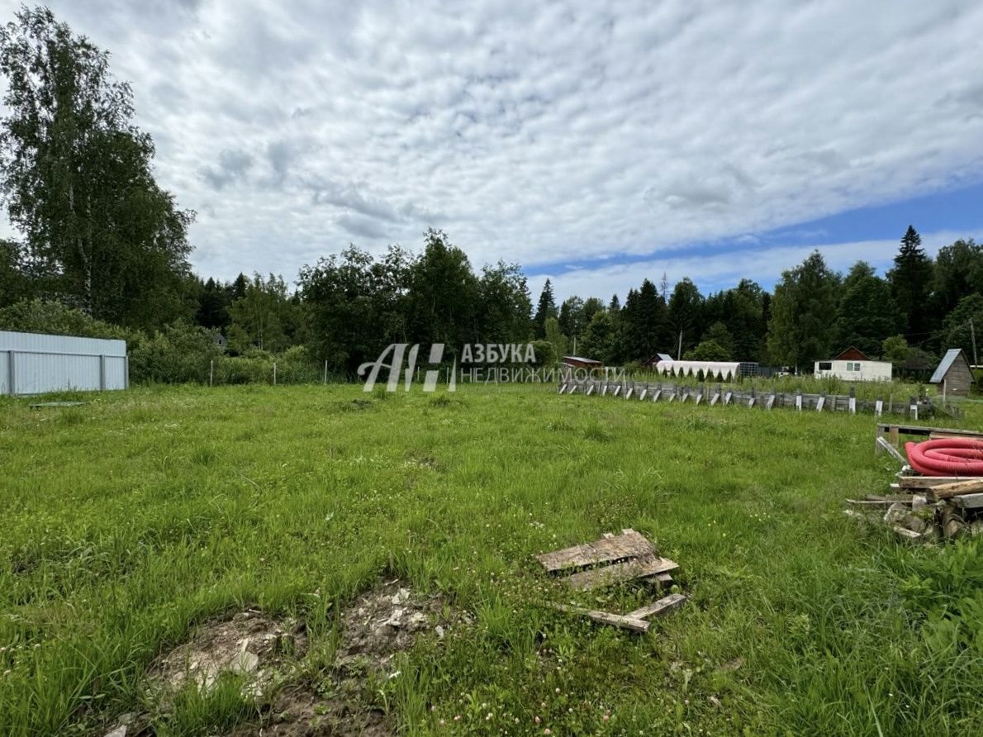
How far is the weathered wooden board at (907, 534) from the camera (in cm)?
362.5
